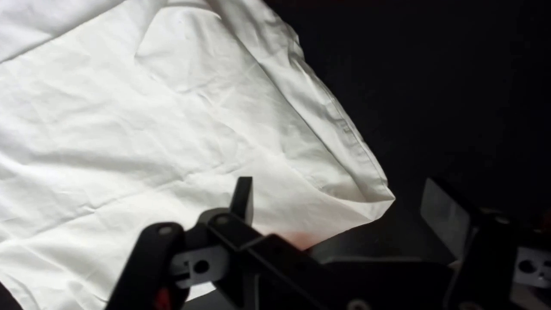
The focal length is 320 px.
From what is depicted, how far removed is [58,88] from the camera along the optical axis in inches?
12.64

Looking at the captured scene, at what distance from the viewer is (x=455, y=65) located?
31.6cm

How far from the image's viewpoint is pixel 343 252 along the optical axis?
376 mm

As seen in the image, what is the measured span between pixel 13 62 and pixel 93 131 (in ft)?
0.323

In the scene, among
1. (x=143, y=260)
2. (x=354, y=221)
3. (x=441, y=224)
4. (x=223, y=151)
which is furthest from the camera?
(x=354, y=221)

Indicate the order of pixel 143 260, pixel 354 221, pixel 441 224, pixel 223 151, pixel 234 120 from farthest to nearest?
pixel 354 221 > pixel 223 151 > pixel 234 120 > pixel 441 224 > pixel 143 260

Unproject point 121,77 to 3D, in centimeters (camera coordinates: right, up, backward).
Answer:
(-15.7, 7.9, -31.7)

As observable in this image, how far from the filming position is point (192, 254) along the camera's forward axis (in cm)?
11.0

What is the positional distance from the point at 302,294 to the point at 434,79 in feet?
1.016

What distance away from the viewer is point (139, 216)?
0.356 m

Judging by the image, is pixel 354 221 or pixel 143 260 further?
pixel 354 221

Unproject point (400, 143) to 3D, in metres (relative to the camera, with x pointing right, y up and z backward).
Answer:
(0.132, 0.013, -0.338)

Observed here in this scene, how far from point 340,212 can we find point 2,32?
386 millimetres

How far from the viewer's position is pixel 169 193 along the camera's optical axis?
34.5cm

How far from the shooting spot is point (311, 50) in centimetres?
31.1

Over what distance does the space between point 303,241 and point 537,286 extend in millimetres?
255

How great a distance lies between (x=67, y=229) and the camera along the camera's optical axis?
35.6 cm

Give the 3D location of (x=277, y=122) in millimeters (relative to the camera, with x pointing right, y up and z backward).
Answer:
(0, 32, -309)

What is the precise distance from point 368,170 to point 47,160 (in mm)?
345

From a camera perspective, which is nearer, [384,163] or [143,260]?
[143,260]

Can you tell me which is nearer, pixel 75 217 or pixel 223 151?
pixel 223 151

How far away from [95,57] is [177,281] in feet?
0.937

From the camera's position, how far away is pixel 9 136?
33.4 cm
